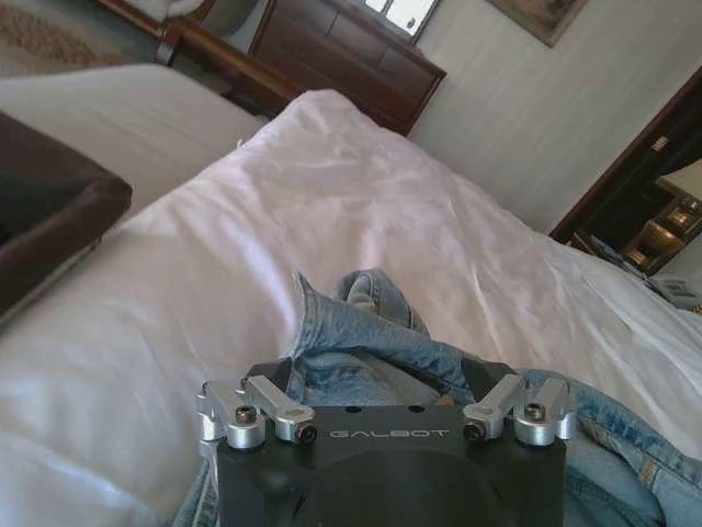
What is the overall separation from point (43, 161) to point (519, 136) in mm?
3530

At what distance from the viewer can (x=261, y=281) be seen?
406 millimetres

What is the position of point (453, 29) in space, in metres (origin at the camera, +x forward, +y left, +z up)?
(3.045, -0.711, 1.698)

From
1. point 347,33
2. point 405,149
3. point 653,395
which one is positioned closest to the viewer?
point 653,395

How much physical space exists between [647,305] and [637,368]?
0.476m

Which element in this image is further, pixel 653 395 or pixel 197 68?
pixel 197 68

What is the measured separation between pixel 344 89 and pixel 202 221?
8.619 ft

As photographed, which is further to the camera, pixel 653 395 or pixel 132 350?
pixel 653 395

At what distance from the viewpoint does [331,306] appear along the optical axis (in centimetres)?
28.1

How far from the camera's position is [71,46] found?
2.227 metres

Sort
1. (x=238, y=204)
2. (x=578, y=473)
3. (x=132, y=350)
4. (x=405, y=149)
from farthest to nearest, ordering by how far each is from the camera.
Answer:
(x=405, y=149), (x=238, y=204), (x=578, y=473), (x=132, y=350)

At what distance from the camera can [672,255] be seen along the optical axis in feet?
7.906

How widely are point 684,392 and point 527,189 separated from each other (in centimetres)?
294.8

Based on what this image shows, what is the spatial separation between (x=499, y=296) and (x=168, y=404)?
2.028ft

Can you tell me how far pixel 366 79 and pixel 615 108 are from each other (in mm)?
1947

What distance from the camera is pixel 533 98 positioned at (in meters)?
3.235

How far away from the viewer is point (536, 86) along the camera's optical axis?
10.472 ft

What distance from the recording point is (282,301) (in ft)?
1.323

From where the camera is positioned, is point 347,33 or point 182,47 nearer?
point 182,47

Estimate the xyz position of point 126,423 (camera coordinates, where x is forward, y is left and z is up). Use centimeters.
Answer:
(22.7, 12.0, -8.2)

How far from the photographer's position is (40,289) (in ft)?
0.885

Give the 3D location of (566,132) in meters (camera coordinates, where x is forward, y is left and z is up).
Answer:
(3.335, -1.655, 1.059)

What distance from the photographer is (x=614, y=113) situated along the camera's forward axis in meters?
3.250
